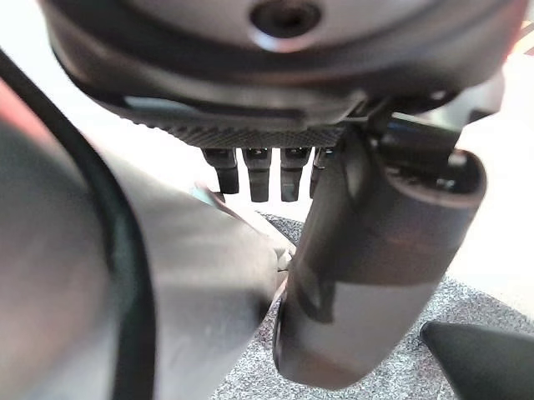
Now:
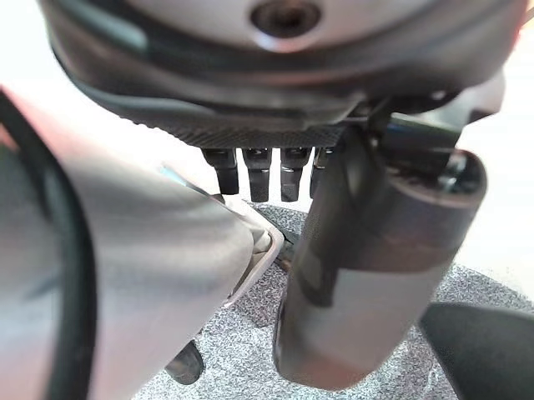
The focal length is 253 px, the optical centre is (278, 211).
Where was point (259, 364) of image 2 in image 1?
[264, 379]
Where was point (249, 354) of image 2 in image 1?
[255, 368]
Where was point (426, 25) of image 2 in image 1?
on the gripper
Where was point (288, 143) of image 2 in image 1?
on the gripper
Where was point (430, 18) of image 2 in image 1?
on the gripper
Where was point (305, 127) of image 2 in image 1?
on the gripper
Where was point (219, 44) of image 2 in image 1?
on the gripper
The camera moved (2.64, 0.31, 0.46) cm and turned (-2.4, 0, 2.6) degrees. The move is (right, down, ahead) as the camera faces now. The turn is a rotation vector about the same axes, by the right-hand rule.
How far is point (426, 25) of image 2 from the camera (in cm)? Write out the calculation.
In image 1: it moves with the camera, so can't triangulate
Depth by eye ≈ 4.0 cm
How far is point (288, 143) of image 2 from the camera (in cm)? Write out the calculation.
In image 1: it moves with the camera, so can't triangulate
Depth by eye ≈ 8.1 cm
